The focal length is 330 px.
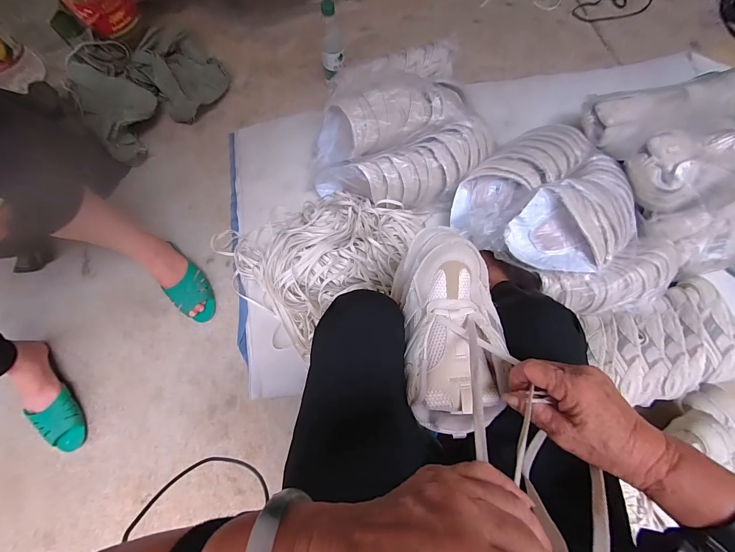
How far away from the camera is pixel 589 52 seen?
41.47 inches

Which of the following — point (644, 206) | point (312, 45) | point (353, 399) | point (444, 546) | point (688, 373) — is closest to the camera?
point (444, 546)

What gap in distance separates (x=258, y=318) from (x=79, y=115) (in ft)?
2.54

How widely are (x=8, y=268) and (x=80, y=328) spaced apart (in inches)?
10.54

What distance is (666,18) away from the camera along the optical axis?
1.08 m

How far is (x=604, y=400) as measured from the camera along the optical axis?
0.846ft

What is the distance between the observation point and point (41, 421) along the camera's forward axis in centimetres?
73.3

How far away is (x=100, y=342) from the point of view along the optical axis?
0.81 metres

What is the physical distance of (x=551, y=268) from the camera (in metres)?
0.64

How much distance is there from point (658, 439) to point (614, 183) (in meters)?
0.62

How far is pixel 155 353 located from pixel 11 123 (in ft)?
1.98

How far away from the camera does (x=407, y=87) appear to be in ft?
2.48

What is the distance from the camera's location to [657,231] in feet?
2.46

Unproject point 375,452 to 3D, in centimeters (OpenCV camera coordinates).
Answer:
(0.8, 18.3, 34.1)

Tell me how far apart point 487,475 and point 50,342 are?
1.05 meters

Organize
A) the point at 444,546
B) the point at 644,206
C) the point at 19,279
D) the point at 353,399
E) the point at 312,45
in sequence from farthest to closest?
the point at 312,45, the point at 19,279, the point at 644,206, the point at 353,399, the point at 444,546

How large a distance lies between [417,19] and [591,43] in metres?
0.57

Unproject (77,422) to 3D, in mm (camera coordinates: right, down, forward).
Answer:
(-666, 336, 753)

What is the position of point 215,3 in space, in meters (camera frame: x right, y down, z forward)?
(-0.504, -0.900, 1.086)

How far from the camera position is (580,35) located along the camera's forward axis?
1.08 metres

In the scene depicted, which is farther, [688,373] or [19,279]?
[19,279]

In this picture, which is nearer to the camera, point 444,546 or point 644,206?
point 444,546

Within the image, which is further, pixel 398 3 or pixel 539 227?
pixel 398 3
